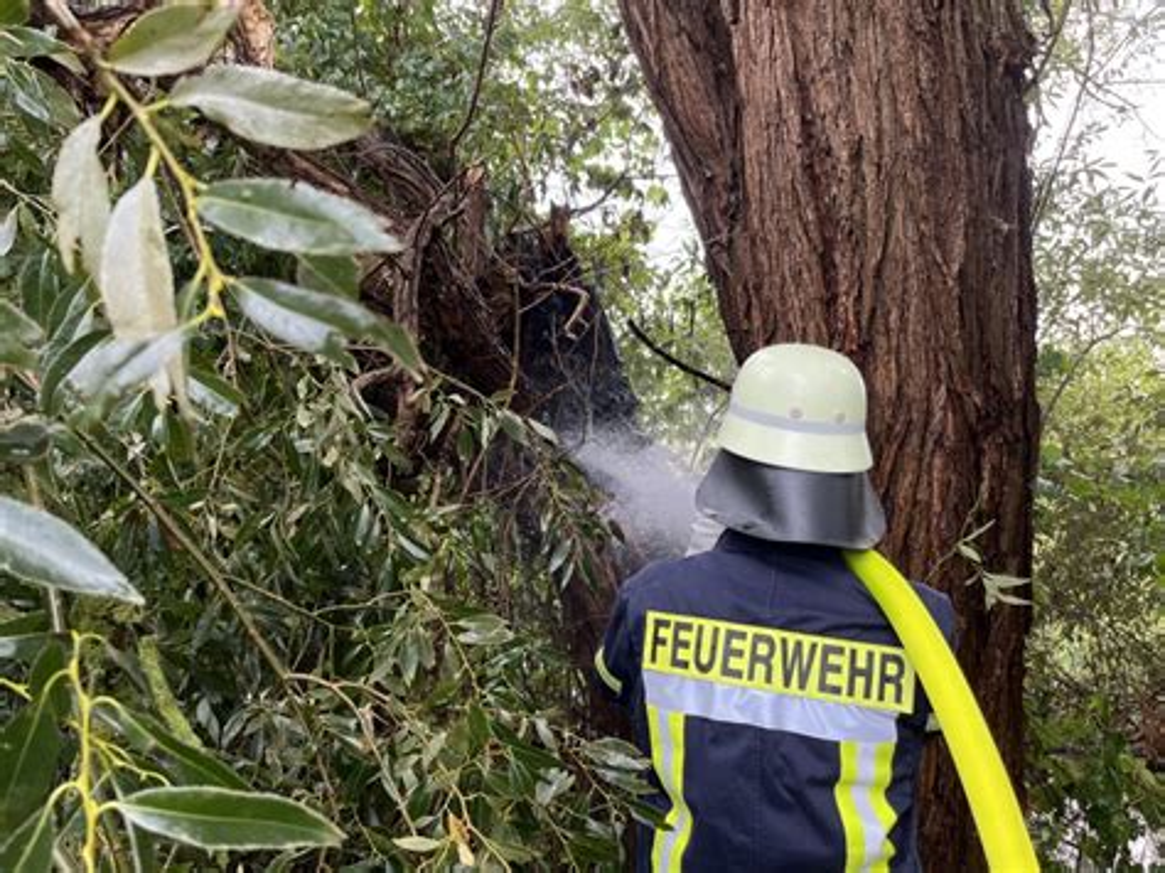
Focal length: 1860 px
The true length of the silver reflective band located at <770, 709>, not its pixel size, is 0.40 metres.
The span of the white helmet located at <795, 453> from edge to edge is 0.25 metres.
From the lens, the silver reflective band located at <770, 709> is about 2.91 metres away.
